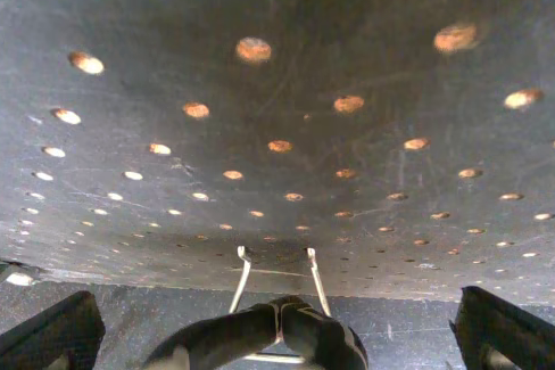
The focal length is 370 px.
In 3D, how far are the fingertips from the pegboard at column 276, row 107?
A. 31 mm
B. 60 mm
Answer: B
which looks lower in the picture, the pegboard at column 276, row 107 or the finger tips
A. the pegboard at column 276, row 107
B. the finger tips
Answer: B
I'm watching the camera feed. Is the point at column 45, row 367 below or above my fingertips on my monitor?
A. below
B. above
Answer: A
